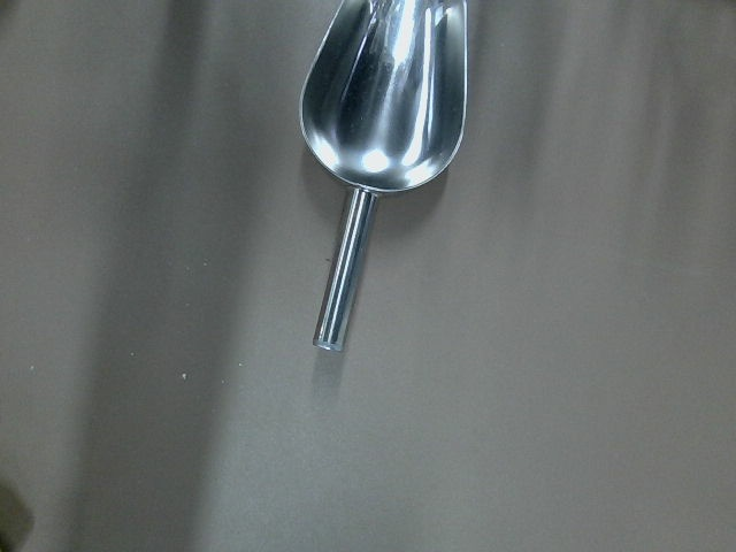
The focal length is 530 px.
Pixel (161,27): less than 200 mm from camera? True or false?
false
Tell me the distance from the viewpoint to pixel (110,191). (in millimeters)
343 mm
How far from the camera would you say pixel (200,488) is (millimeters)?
355 mm
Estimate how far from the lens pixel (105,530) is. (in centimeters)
35.2 cm
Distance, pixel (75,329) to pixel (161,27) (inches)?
8.0 in
